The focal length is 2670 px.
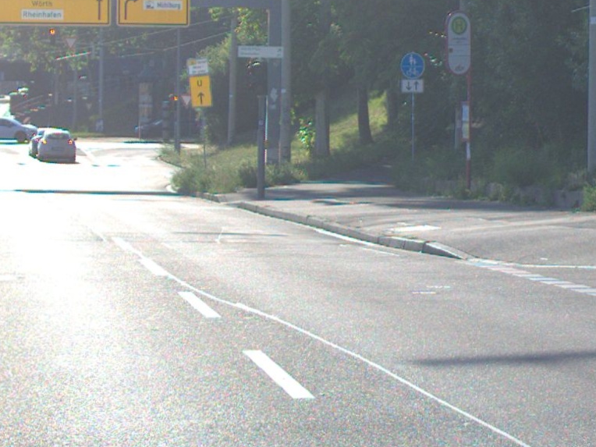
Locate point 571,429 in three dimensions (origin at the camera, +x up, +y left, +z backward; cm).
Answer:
(-98, -131, -1285)

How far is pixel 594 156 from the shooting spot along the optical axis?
48.5 m

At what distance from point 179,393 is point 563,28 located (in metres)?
37.3

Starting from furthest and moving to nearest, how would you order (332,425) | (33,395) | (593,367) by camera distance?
(593,367) → (33,395) → (332,425)

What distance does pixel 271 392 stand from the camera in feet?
48.1

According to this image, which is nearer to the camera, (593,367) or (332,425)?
(332,425)

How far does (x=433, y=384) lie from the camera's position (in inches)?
595

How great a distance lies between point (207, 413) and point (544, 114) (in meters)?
41.6

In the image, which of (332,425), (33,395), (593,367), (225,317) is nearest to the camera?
(332,425)

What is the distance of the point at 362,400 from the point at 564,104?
38192 millimetres

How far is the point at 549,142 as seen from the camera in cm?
5507

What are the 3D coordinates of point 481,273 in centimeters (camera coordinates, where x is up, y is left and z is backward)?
(-49, -182, -2645)

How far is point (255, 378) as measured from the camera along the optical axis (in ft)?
51.1

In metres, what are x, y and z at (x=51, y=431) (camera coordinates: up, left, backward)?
(-1.00, 1.20, -13.02)

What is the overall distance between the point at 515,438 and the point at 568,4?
3951 centimetres

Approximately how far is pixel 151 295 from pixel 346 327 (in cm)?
359

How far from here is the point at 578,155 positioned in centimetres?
4939

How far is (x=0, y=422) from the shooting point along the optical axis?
1338 centimetres

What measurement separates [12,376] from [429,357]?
8.83 ft

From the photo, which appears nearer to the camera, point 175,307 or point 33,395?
point 33,395

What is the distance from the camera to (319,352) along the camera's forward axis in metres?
17.1

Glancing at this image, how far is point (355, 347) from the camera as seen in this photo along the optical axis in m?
17.4
